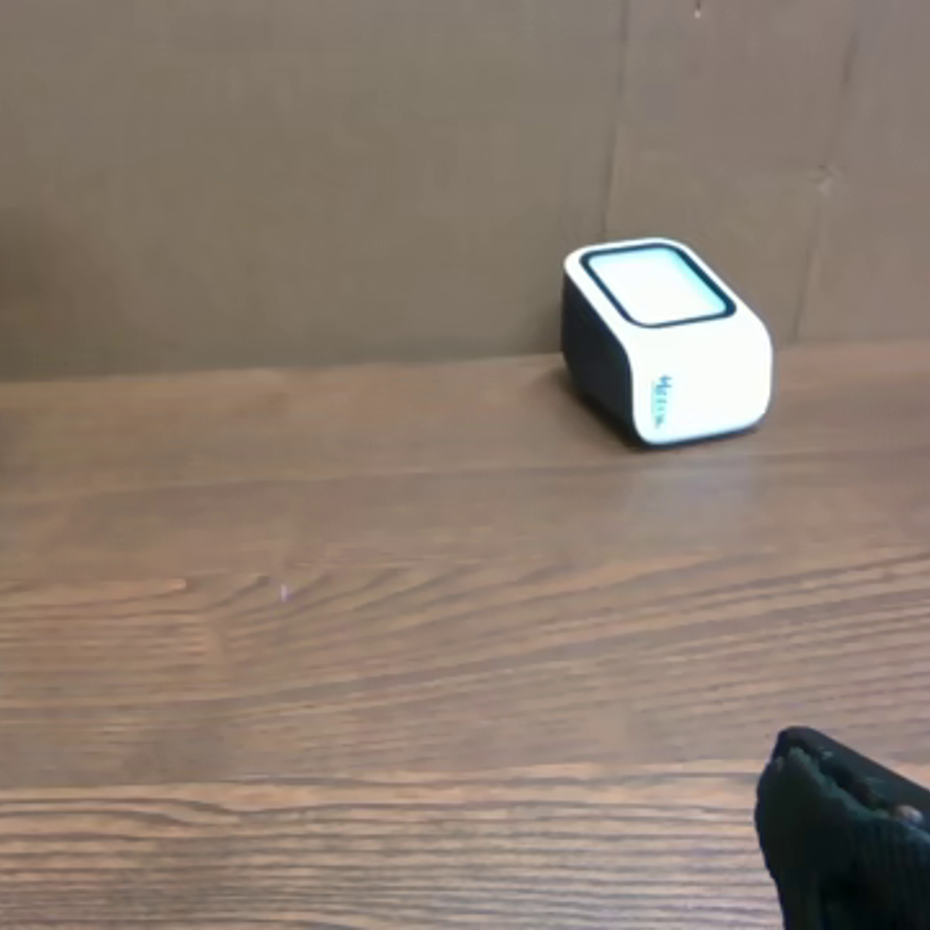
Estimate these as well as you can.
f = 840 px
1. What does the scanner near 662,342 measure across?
I'd estimate 4.6 inches.
